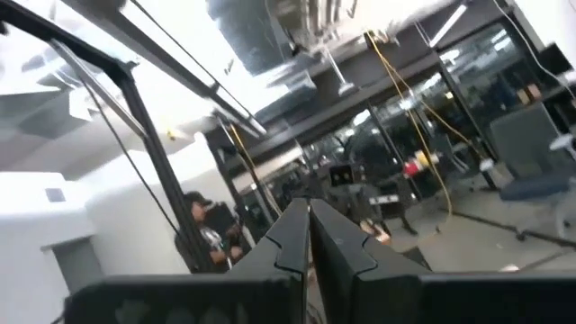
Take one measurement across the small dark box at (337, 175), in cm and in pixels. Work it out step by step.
True span ≈ 4.1 cm
Opposite edges: (329, 177), (352, 173)
Span in pixels = sqrt((352 - 329)^2 + (177 - 173)^2) = 23 px
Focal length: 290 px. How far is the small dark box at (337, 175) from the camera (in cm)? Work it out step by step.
Distance = focal length * true span / span in pixels = 290 * 4.1 / 23 = 51.7 cm
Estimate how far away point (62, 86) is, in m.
1.999
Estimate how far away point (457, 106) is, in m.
4.304
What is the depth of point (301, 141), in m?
5.015
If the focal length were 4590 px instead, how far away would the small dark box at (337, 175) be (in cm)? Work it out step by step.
Distance = focal length * true span / span in pixels = 4590 * 4.1 / 23 = 818.2 cm
